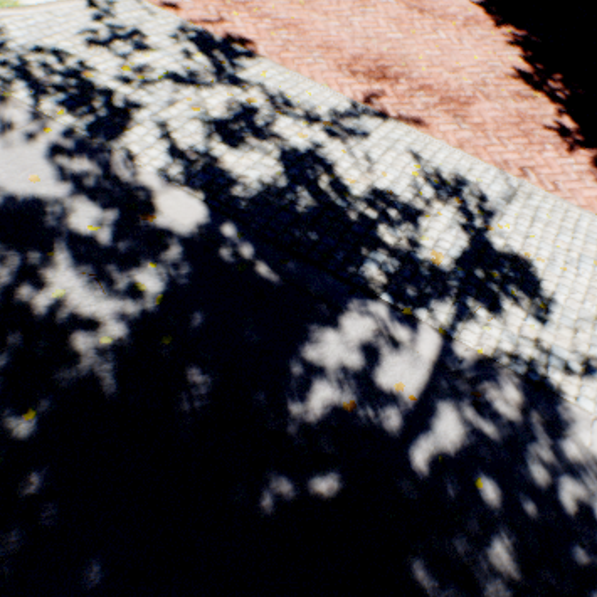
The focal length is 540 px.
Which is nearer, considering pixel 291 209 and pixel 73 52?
pixel 291 209

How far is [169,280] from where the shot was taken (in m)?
5.20

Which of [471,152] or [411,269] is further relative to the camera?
[471,152]

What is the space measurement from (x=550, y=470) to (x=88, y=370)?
3840mm

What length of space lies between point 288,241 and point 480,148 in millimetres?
3622

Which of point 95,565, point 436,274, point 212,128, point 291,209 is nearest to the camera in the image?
point 95,565

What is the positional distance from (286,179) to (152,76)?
100 inches

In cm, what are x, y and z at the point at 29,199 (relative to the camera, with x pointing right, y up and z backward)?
(-255, 97, -565)

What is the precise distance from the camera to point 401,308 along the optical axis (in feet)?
17.3

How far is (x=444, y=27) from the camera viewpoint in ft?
30.8

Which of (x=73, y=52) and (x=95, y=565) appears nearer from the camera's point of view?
(x=95, y=565)

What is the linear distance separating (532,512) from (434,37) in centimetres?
812

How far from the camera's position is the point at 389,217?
609 centimetres

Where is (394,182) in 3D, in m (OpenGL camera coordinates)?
(1.23, 1.46, -6.59)

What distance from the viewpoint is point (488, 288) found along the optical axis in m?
5.58

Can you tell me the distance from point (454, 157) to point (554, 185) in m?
1.47

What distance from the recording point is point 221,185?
612 cm

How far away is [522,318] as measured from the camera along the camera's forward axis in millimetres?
5370

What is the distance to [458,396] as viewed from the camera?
4686mm

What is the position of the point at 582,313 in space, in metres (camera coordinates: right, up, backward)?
(3.12, -0.16, -5.51)

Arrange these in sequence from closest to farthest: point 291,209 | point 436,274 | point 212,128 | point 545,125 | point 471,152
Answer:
1. point 436,274
2. point 291,209
3. point 212,128
4. point 471,152
5. point 545,125

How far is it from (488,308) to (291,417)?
2420 millimetres

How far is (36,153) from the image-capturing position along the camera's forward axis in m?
6.10
